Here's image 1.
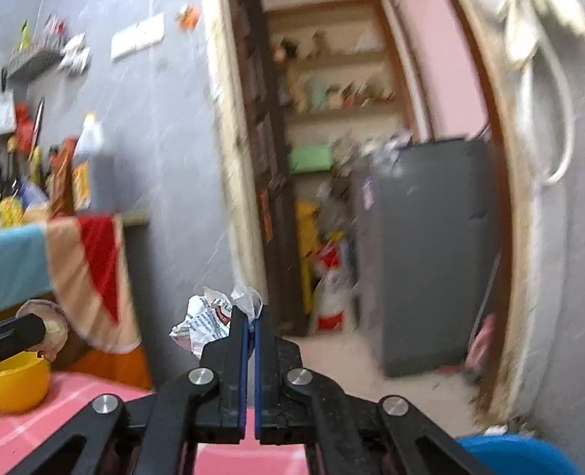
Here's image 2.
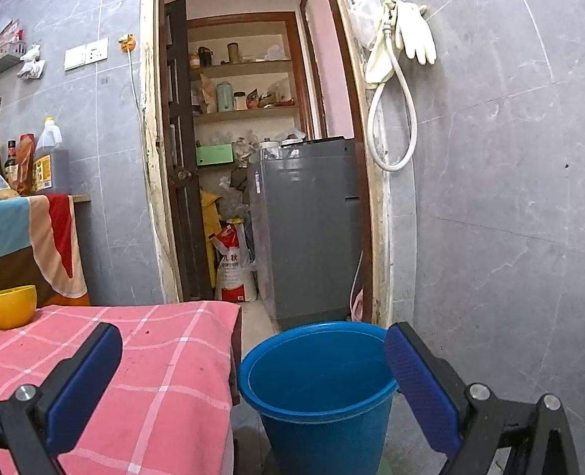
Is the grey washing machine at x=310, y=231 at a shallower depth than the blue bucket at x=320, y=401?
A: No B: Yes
A
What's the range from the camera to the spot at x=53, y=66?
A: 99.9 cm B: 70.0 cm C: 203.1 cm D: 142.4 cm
B
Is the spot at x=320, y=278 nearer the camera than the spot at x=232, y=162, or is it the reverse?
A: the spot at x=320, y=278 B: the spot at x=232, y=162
A
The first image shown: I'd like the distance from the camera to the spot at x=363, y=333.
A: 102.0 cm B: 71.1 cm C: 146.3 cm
C
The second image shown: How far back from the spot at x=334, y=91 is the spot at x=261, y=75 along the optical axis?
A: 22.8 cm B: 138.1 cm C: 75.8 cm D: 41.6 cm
D
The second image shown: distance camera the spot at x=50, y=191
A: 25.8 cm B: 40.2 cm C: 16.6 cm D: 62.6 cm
D
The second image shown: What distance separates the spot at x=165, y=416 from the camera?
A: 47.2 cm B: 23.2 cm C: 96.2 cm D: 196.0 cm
B
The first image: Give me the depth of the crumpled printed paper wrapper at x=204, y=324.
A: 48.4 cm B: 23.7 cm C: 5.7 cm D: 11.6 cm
D
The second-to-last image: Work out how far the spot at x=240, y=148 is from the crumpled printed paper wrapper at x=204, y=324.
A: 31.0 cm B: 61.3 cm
B
